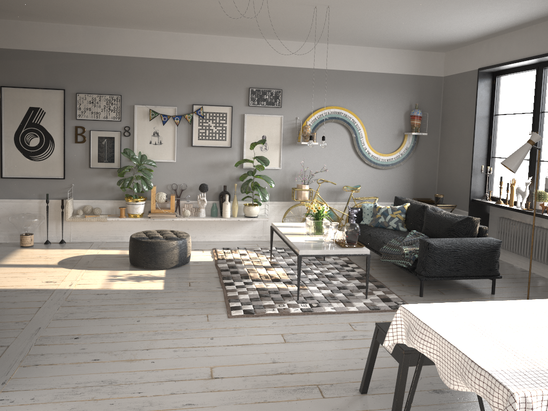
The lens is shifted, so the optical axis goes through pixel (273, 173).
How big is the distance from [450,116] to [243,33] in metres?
3.40

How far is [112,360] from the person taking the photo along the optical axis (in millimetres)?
3248

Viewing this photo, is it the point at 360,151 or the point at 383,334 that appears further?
the point at 360,151

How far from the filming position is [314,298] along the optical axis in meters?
4.61

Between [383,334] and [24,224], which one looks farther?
[24,224]

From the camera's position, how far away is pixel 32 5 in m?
5.49

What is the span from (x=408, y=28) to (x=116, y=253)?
469 cm

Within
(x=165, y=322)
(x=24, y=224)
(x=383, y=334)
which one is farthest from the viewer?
(x=24, y=224)

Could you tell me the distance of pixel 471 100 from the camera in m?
6.80

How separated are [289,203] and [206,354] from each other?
3966mm

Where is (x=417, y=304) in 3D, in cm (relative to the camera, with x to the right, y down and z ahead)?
(70, 64, 230)

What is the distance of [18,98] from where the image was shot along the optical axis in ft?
20.9

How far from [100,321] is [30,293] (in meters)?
1.08

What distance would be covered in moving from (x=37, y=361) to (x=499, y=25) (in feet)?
19.2

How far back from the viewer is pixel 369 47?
7.27 meters

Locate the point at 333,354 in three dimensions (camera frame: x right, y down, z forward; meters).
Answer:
(0.43, 1.33, 3.47)

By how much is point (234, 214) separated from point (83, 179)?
7.11 ft

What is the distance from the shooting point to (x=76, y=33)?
647cm

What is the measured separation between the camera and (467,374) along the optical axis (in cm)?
173

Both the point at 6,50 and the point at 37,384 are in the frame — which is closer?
the point at 37,384

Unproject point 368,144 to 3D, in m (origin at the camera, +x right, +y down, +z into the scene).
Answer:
(1.47, -0.45, 7.35)

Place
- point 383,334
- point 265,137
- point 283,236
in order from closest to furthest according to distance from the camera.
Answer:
1. point 383,334
2. point 283,236
3. point 265,137

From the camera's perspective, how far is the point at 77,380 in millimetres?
2984
